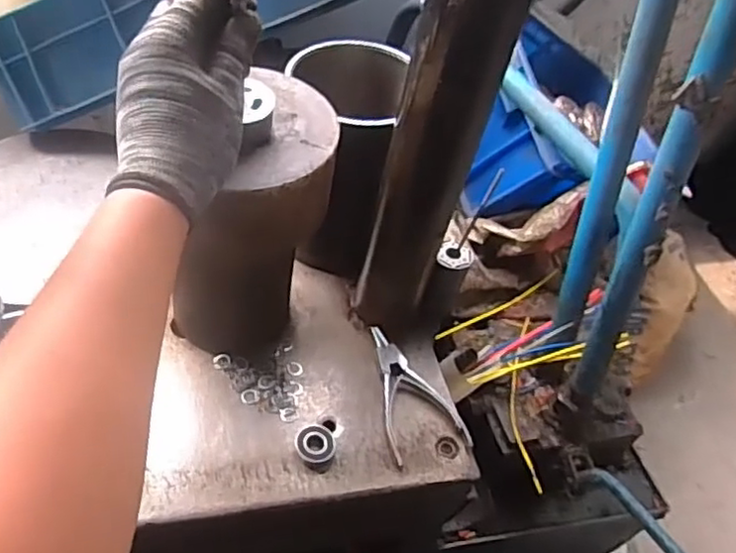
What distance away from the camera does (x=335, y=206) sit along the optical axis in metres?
0.65

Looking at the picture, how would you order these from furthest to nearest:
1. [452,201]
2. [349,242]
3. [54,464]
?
[349,242]
[452,201]
[54,464]

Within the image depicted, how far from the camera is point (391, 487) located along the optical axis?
1.768ft

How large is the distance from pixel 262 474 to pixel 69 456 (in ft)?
0.96

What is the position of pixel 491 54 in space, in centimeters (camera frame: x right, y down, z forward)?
(7.4, -14.0, 43.5)

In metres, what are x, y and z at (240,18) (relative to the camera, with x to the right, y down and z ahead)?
(-0.081, -0.159, 0.399)

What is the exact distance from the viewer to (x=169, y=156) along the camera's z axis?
36.3cm

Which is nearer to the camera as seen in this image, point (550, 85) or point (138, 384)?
point (138, 384)

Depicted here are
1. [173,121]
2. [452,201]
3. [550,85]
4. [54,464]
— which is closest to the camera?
[54,464]

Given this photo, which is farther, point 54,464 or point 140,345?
point 140,345

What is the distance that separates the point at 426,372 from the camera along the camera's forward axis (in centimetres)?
61.6

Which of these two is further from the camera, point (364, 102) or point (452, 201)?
point (364, 102)

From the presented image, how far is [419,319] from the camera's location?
2.110 ft

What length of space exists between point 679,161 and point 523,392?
0.30 meters

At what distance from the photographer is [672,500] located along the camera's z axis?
112.4cm

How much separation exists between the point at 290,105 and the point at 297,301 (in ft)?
0.72

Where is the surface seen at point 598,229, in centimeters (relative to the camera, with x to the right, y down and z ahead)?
(20.0, -4.0, 62.4)

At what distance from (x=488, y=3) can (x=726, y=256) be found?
129.9cm

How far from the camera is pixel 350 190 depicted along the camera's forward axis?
2.089 feet

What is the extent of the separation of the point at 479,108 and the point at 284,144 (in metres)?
0.14

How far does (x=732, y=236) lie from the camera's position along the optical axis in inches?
60.89

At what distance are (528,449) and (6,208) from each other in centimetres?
59.7

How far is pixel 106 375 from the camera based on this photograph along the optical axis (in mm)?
279
